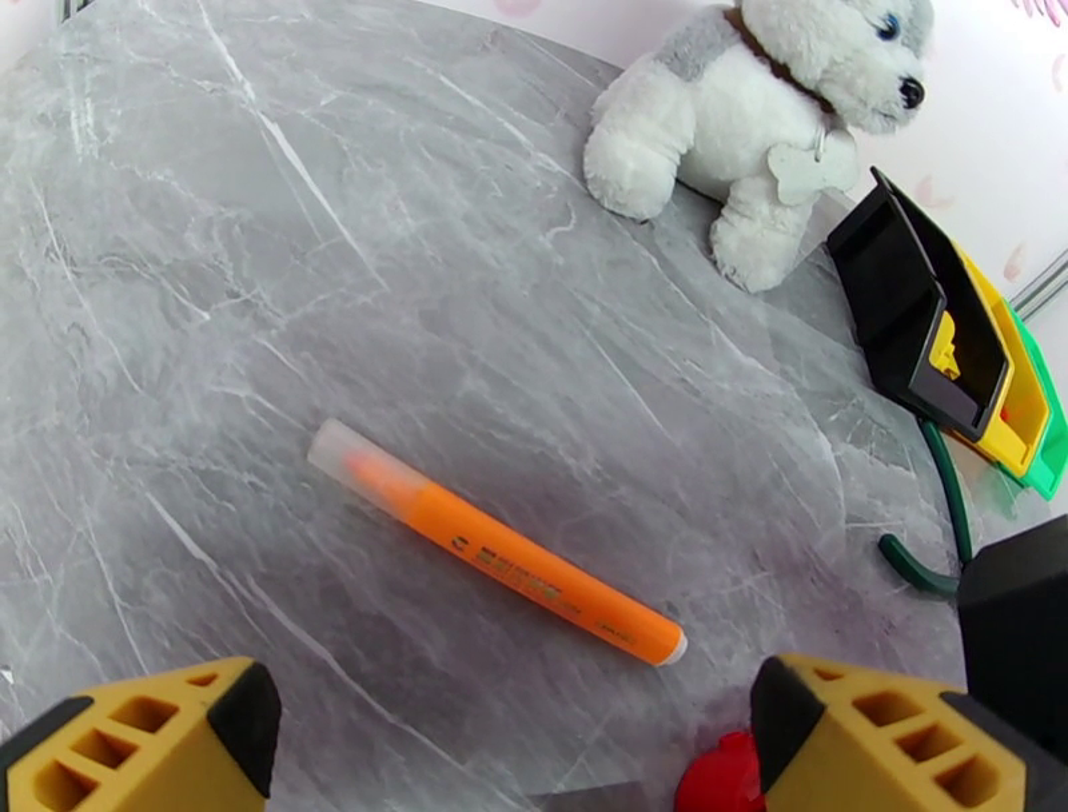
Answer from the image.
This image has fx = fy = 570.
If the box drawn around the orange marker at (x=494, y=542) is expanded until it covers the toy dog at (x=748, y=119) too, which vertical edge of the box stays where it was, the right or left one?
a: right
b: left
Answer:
b
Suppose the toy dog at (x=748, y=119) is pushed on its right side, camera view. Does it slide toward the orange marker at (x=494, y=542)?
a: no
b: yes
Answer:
b
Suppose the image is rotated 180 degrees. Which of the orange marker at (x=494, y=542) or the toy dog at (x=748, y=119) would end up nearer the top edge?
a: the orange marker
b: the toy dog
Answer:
a
